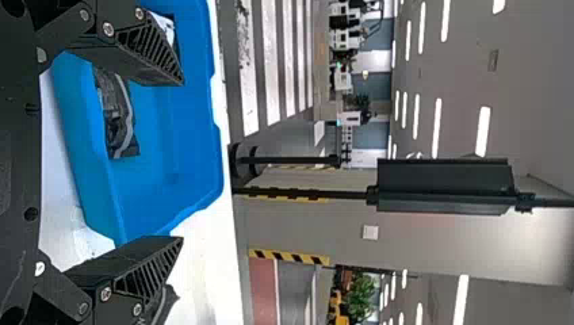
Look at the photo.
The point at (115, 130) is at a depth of 13 inches.
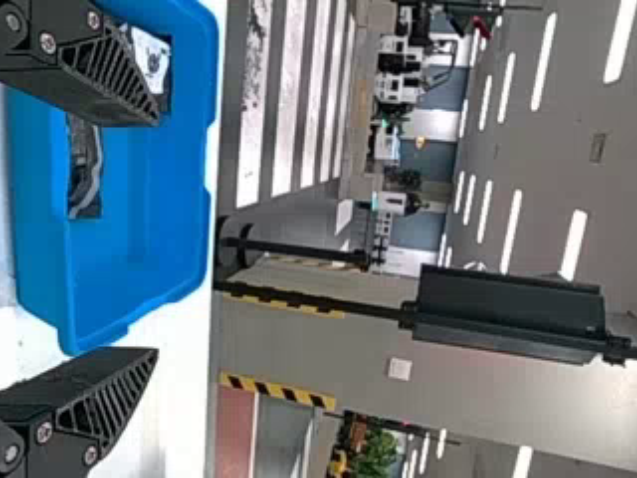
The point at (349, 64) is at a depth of 239 inches.
